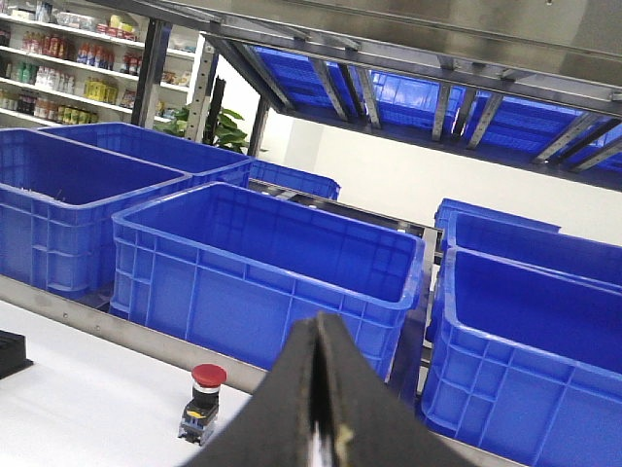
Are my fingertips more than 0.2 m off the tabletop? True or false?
True.
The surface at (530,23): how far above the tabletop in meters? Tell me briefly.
Its height is 0.525 m.
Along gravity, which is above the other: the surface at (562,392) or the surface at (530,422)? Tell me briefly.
It's the surface at (562,392).
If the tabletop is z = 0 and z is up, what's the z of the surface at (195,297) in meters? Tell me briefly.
Its height is 0.100 m.
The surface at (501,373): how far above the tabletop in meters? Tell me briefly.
Its height is 0.135 m.
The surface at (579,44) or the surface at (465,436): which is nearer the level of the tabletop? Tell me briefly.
The surface at (465,436) is lower.
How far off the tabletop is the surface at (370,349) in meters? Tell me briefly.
It's 0.111 m up.
